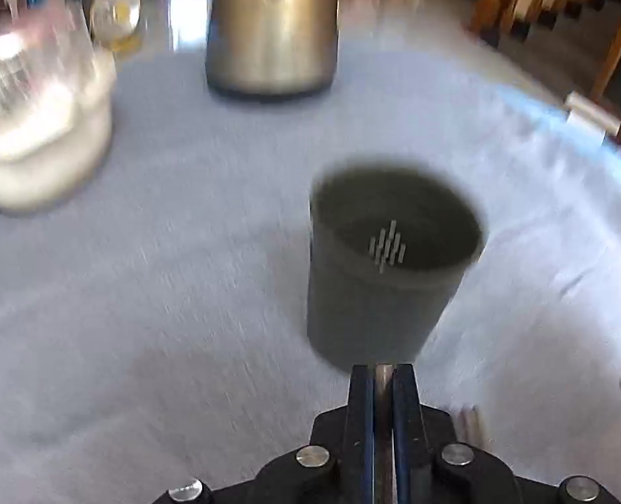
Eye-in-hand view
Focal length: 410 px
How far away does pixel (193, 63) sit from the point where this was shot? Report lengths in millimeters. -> roughly 512 millimeters
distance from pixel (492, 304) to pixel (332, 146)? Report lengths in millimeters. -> roughly 212 millimeters
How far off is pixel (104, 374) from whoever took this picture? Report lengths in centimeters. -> roughly 22.1 centimeters
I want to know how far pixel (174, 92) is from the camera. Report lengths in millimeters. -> roughly 450 millimeters
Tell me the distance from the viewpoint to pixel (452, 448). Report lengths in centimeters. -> roughly 7.7 centimeters
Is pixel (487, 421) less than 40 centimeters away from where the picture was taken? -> yes
